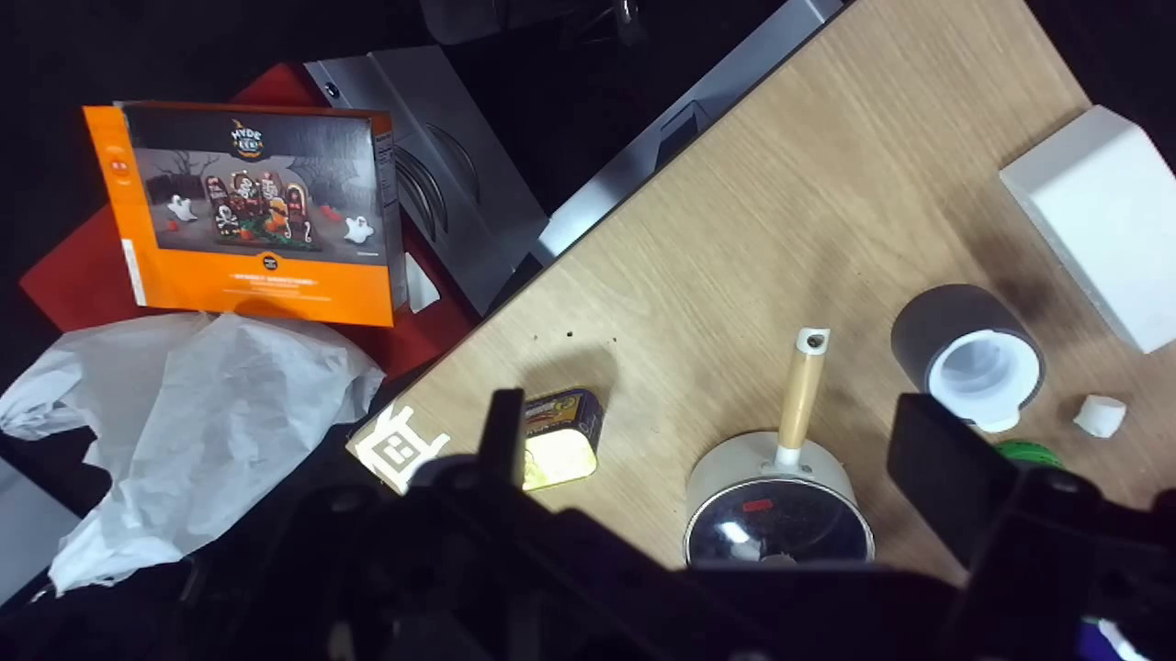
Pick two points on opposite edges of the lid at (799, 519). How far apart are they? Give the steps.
Real size ≈ 15.0 cm
Edge pixels: (692, 519), (864, 519)
Size in pixels = 864 - 692 = 172 px
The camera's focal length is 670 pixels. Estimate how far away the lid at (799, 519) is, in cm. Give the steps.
Distance = focal length * real size / size in pixels = 670 * 15.0 / 172 = 58.4 cm
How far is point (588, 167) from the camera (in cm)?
139.7
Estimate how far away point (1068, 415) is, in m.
0.619
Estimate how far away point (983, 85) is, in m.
0.519
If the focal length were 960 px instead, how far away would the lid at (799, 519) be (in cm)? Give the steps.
Distance = focal length * real size / size in pixels = 960 * 15.0 / 172 = 83.7 cm
